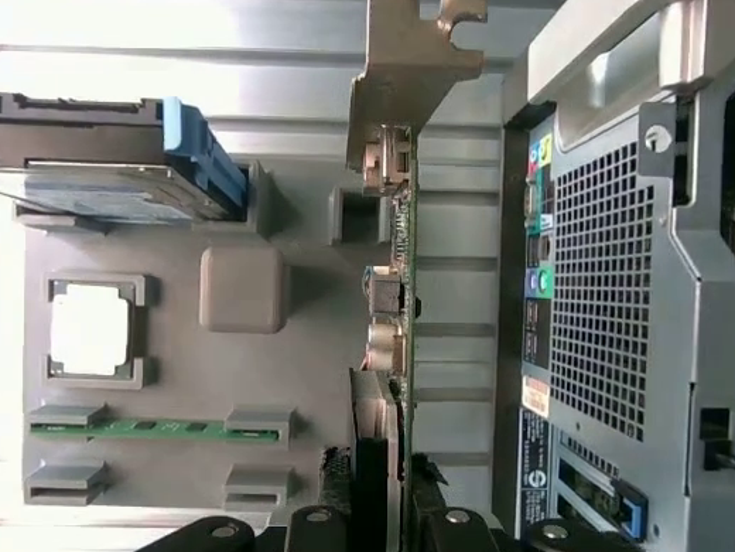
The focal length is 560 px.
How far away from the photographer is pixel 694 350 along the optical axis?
172 mm

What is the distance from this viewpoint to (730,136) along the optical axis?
328mm

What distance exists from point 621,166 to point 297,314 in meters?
0.188

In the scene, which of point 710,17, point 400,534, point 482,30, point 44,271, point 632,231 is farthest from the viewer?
point 482,30

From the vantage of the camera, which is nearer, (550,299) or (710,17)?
(710,17)

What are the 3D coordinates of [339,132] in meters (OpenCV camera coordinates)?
(-0.017, -0.085, 0.337)

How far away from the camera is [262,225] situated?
301mm

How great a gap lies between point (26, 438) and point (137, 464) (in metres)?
0.067

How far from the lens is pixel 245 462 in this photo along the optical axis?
1.055ft

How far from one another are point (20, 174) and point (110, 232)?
0.460ft

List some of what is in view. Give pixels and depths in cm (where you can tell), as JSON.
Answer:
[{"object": "computer case", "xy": [621, 286], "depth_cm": 22.0}, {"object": "narrow green memory stick", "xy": [156, 429], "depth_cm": 30.2}, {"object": "processor chip", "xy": [91, 331], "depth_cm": 30.3}, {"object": "grey holder", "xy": [262, 421], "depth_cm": 30.4}, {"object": "gpu", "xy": [404, 286]}, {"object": "hard drive", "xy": [99, 188], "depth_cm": 20.9}]

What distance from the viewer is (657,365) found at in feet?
0.624

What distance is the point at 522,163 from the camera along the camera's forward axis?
1.062 ft

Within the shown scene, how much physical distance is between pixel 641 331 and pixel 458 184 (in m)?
0.162

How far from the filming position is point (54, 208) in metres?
0.265

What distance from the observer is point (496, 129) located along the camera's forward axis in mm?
341

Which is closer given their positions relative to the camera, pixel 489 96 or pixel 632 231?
pixel 632 231

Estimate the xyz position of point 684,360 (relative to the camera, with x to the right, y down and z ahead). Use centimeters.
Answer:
(10.0, 2.7, 17.6)
